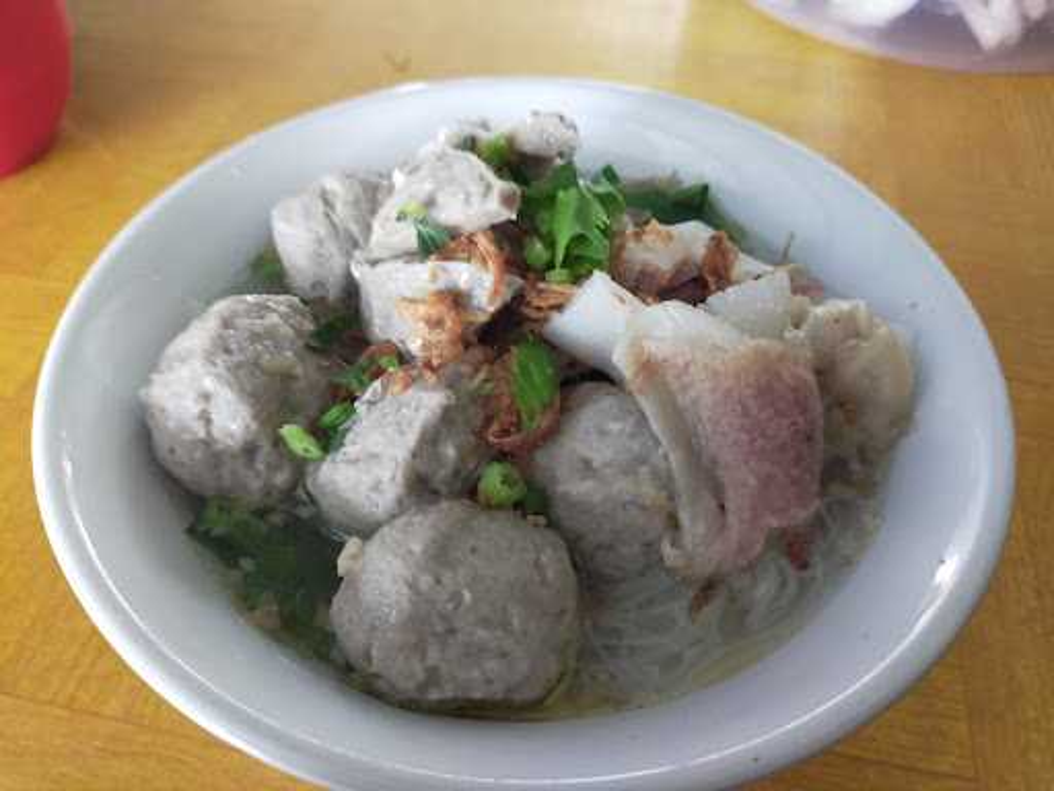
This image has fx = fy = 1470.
Prompt: How wide must the gripper open to fit around the meatball @ <460, 608>? Use centimeters. Just the number.
Response: 4.2

Prompt: How wide must the gripper open to fit around the sliced meat @ <725, 433>? Use centimeters. Just the number.
Response: 3.0

Prompt: How wide must the gripper open to fit around the green celery leaf @ <534, 382>? Use centimeters. Just the number.
Response: 0.9

Prompt: How wide must the gripper open to fit around the meatball soup dish @ <525, 427>? Use centimeters. Just the number.
Response: 14.1

